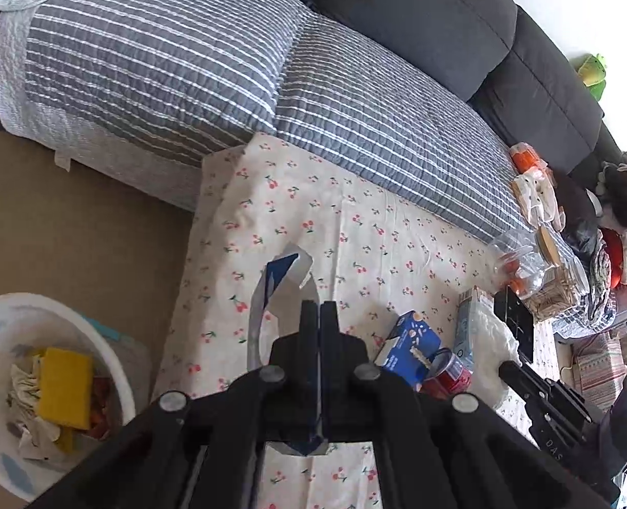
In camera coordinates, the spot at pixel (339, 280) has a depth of 347 mm.
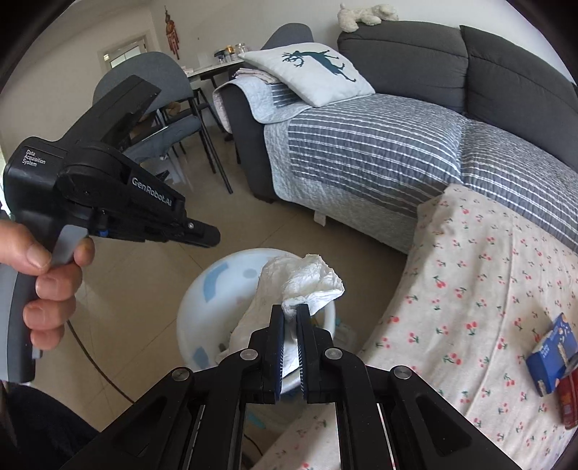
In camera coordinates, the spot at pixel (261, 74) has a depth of 539 mm.
